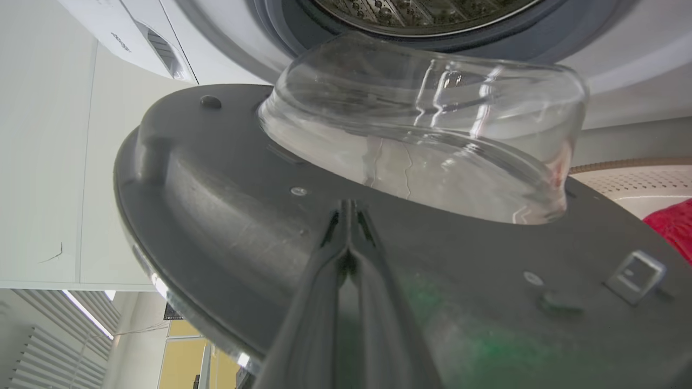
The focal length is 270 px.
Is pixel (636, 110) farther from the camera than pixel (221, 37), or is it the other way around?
That would be pixel (636, 110).
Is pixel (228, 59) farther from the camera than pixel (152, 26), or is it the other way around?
That would be pixel (228, 59).
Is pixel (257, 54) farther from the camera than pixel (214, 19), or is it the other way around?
That would be pixel (257, 54).
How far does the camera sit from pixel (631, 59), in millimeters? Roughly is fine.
Maybe 260mm.
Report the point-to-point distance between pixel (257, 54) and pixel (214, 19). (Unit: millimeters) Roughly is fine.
Around 74mm, point to point.
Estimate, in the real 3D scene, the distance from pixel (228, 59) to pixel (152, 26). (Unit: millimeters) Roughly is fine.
~91mm
